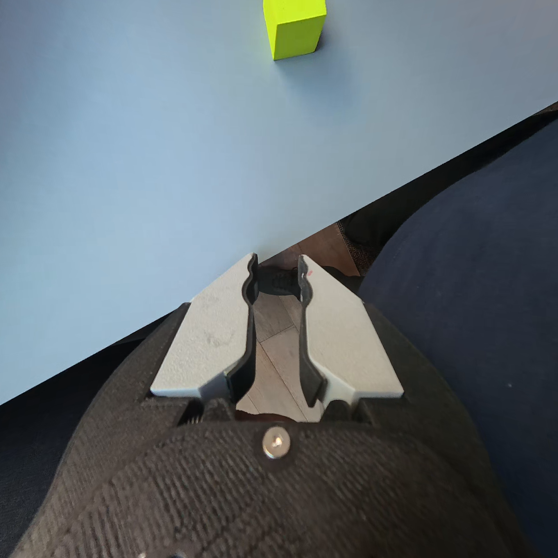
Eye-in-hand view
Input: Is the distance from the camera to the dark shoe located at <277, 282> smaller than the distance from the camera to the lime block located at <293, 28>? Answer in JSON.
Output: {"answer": false}
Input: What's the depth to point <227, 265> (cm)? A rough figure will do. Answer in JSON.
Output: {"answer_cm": 16}
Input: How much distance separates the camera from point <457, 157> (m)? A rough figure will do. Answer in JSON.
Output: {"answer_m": 0.21}
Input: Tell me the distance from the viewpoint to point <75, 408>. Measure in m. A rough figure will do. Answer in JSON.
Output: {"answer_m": 0.25}
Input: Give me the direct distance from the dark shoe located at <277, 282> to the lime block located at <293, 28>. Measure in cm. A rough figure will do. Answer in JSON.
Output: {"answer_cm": 77}
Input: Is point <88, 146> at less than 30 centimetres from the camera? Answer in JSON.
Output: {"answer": true}
